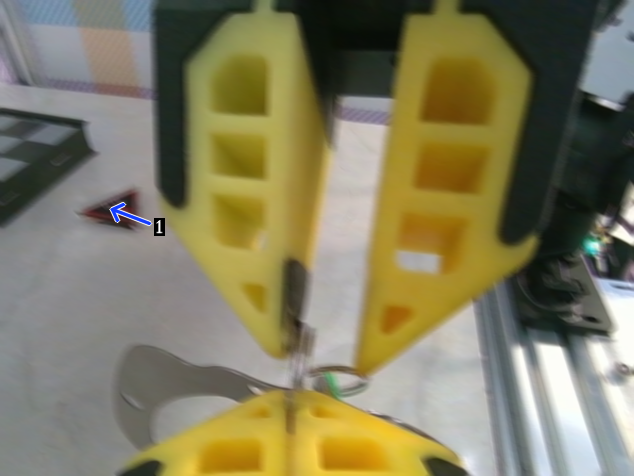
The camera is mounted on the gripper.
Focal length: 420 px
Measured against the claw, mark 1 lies left.
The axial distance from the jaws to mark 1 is 33.1 cm.
